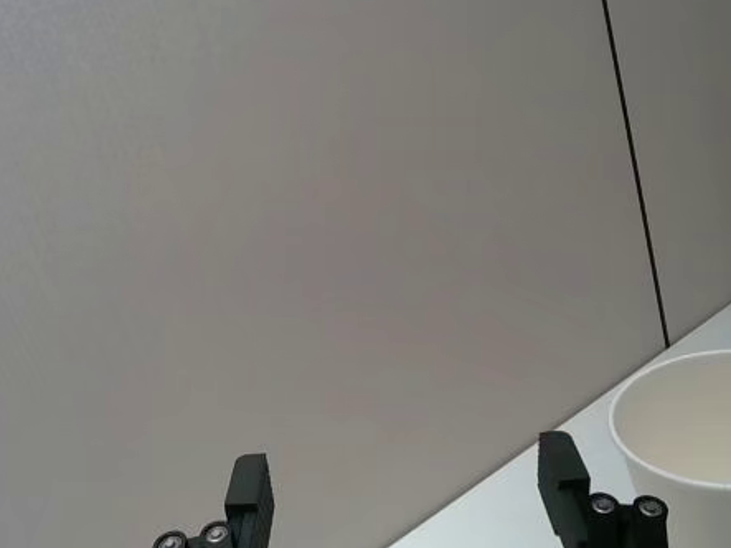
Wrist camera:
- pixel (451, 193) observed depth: 38.7 centimetres
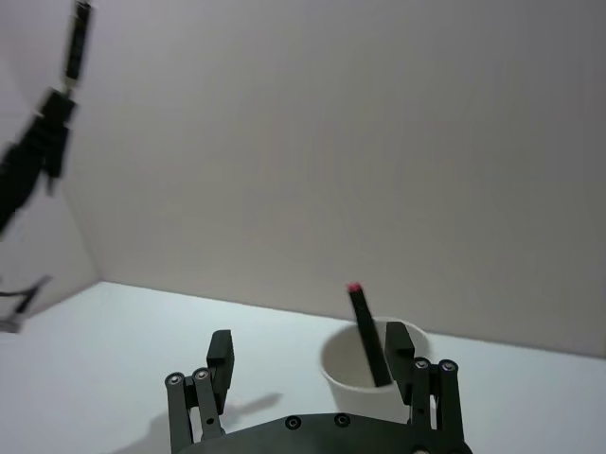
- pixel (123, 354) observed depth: 57.5 centimetres
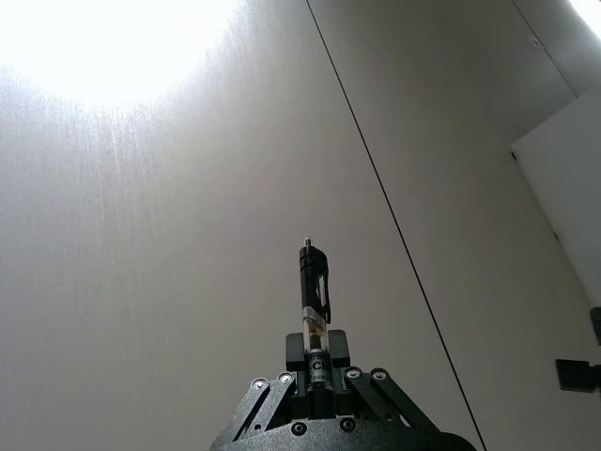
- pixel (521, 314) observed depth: 64.0 centimetres
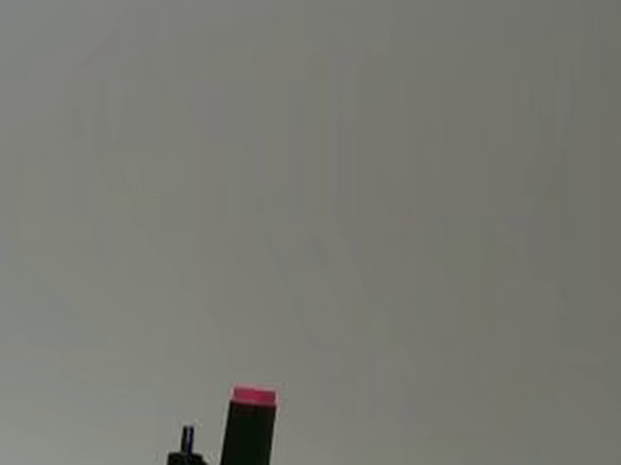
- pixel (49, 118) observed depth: 43.0 centimetres
